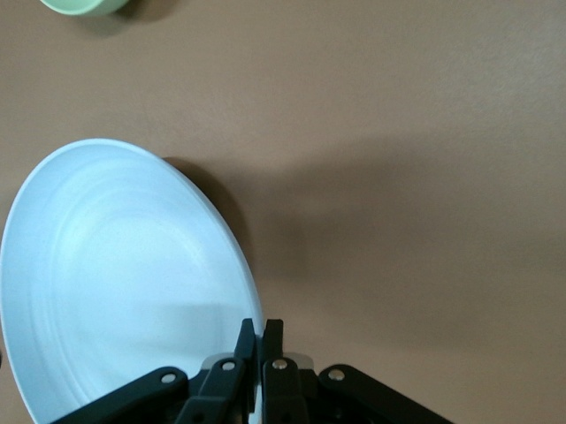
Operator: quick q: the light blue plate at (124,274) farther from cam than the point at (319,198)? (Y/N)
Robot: N.
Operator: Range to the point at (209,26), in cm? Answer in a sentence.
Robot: Along the camera's viewing axis, the point at (209,26) is 33.4 cm out.
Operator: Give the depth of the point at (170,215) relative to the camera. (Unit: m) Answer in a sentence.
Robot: Relative to the camera, the point at (170,215) sits at a depth of 0.173 m.
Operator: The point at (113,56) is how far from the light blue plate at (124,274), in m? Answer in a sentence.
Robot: As the crow flies, the light blue plate at (124,274) to the point at (113,56) is 0.295 m.
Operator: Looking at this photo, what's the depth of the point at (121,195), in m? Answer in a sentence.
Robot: From the lens, the point at (121,195) is about 0.179 m away.
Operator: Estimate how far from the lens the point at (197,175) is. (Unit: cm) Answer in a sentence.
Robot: Measured from the camera, the point at (197,175) is 37.1 cm away.
